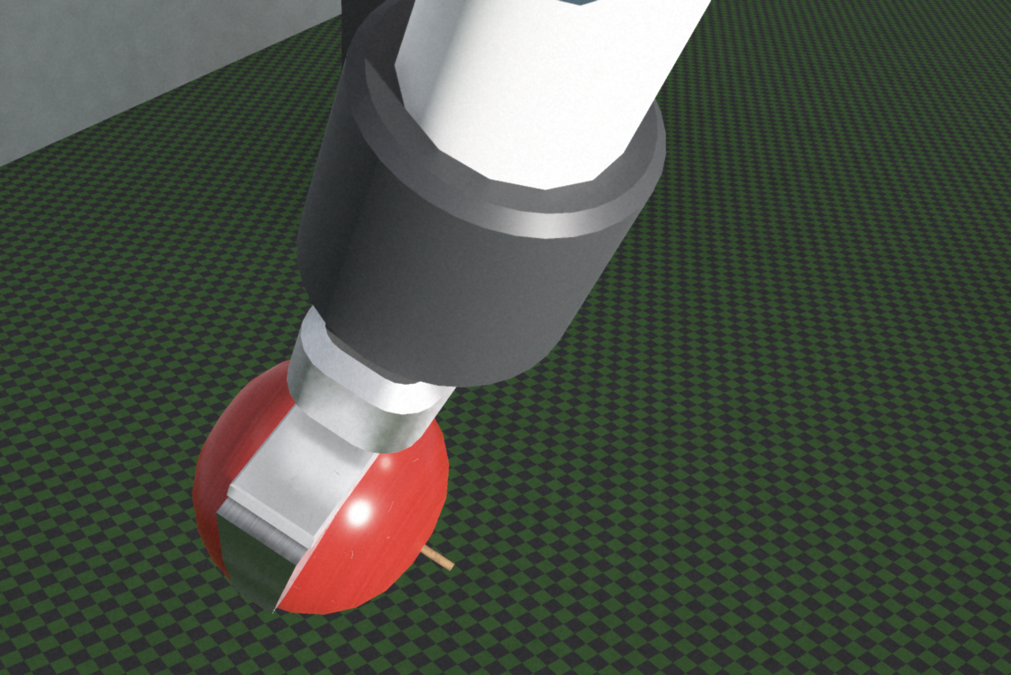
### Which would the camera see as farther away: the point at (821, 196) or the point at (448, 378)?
Farther: the point at (821, 196)

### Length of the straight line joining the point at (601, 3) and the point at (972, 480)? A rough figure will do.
I get 229 cm.

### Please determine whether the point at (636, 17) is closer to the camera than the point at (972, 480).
yes

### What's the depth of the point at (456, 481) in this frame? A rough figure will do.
Depth: 220 cm.

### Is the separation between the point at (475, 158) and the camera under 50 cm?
yes

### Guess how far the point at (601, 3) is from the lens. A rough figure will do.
That's 19 cm.

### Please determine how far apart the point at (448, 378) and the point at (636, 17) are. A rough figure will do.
9 cm

